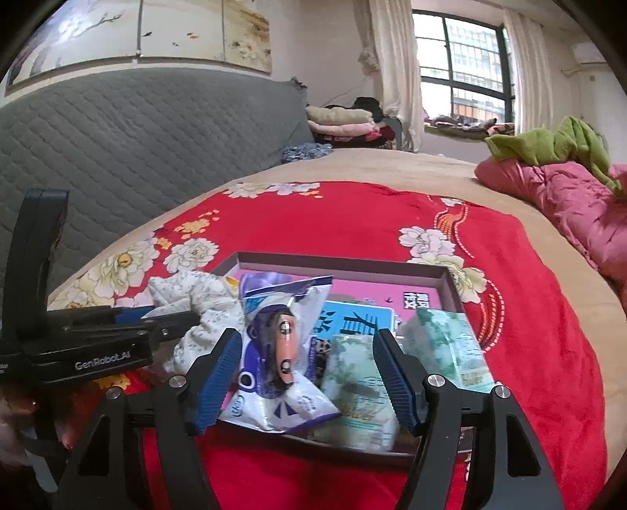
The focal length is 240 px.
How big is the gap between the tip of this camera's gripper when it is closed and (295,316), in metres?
0.025

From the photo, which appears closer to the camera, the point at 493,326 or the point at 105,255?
the point at 493,326

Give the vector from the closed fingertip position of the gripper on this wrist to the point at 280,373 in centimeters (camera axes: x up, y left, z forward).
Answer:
(-2.3, 1.8, 0.0)

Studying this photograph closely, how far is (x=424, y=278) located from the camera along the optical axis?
0.285 metres

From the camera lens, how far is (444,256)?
34.7cm

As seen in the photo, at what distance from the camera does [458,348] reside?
0.113m

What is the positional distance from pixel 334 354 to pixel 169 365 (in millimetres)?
124

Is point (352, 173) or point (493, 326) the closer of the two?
point (493, 326)

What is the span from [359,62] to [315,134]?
1372 mm

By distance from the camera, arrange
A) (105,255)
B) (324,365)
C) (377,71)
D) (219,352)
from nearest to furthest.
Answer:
(219,352)
(324,365)
(105,255)
(377,71)

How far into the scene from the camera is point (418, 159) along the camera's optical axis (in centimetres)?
120.2

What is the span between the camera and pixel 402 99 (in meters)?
1.917

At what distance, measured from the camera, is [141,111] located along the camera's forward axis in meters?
0.507

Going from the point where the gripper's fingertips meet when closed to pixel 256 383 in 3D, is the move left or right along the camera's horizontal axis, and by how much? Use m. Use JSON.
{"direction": "left", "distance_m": 0.034}

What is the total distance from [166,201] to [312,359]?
0.742 meters

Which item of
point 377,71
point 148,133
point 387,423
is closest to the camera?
point 387,423

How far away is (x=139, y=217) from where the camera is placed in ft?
1.889

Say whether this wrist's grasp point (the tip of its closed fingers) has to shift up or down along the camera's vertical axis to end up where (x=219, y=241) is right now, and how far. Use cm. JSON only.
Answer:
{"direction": "up", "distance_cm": 8.9}

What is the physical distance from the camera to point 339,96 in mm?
2175

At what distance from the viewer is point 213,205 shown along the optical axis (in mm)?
595

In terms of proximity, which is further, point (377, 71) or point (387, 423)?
point (377, 71)

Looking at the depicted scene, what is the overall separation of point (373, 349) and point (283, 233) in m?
0.356

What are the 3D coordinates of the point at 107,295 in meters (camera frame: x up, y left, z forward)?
(-0.045, 0.350, 0.309)

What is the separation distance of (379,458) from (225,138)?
1.099 metres

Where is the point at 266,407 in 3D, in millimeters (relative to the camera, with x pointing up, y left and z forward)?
(-83, 26, 126)

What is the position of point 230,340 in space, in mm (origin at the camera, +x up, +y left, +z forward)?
(-33, 37, 105)

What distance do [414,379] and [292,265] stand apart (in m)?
0.272
